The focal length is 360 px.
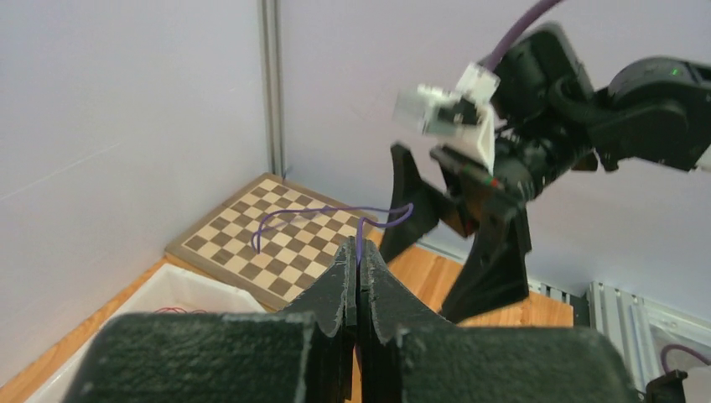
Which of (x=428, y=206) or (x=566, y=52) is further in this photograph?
(x=428, y=206)

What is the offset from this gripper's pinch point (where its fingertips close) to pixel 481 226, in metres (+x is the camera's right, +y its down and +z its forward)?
(0.082, -0.003, 0.096)

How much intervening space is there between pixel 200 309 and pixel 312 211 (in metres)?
0.282

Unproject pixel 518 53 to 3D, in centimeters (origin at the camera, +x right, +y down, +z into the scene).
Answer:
(11.8, -11.4, 27.2)

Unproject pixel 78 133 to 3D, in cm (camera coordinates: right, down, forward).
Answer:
(-35.3, -8.8, 44.5)

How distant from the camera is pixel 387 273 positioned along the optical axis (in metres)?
0.105

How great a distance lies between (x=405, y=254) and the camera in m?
0.716

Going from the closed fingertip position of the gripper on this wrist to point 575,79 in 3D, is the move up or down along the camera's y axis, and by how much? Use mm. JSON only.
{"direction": "up", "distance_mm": 111}

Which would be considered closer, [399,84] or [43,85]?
[43,85]

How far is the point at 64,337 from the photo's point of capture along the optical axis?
1.702ft

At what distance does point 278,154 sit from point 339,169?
0.152 metres

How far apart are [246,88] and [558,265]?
0.711 meters

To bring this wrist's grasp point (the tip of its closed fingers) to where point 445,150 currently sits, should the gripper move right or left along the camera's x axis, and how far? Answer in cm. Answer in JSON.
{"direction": "right", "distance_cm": 6.8}

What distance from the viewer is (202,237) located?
2.175 ft

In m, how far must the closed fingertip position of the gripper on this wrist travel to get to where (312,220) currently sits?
0.588

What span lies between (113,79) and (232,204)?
0.325 metres

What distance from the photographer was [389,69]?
0.650 metres

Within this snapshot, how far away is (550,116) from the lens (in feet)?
0.927

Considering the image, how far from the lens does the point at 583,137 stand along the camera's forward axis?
0.275 metres

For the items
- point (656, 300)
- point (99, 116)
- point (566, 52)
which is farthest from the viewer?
point (656, 300)

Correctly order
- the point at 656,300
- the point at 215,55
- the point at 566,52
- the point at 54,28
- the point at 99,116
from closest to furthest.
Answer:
the point at 566,52 < the point at 54,28 < the point at 99,116 < the point at 215,55 < the point at 656,300

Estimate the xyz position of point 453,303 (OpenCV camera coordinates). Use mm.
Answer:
(69, 74, 273)

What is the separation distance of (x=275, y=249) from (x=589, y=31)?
1.958 feet

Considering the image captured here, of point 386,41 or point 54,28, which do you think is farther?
point 386,41

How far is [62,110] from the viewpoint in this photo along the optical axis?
0.419 metres

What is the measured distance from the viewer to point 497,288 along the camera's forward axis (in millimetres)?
275

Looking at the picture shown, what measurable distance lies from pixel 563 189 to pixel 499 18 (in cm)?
31.0
